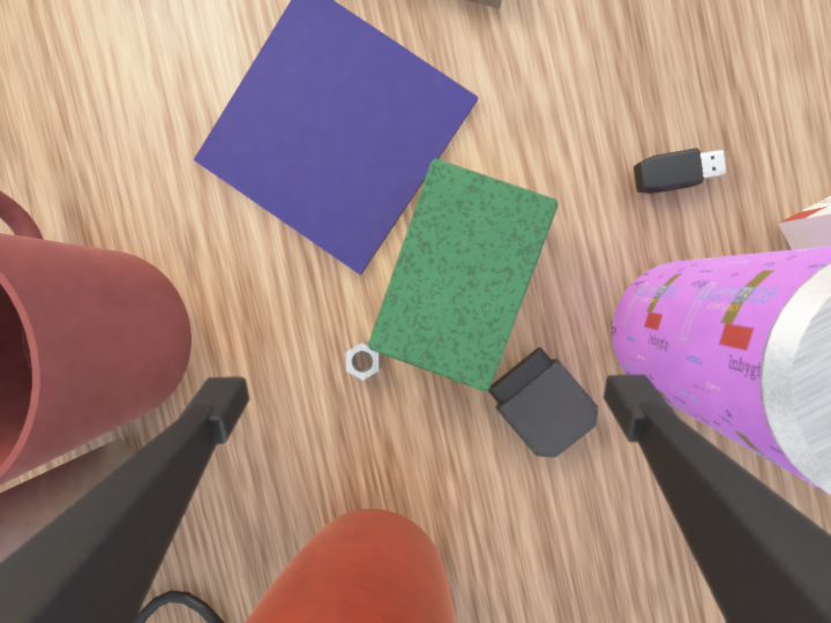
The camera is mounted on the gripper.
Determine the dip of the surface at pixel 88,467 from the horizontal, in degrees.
~90°
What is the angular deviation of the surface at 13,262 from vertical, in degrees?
~2°
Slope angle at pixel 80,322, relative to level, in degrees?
~88°
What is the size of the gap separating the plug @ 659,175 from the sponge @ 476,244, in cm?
~4.5 centimetres
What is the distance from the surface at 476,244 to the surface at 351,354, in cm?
~8.3 centimetres
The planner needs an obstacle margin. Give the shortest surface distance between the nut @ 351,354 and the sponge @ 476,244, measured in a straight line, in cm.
~0.5 centimetres
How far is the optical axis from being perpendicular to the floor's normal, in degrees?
~84°
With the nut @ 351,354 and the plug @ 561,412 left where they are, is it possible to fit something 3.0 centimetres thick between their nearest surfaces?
Yes
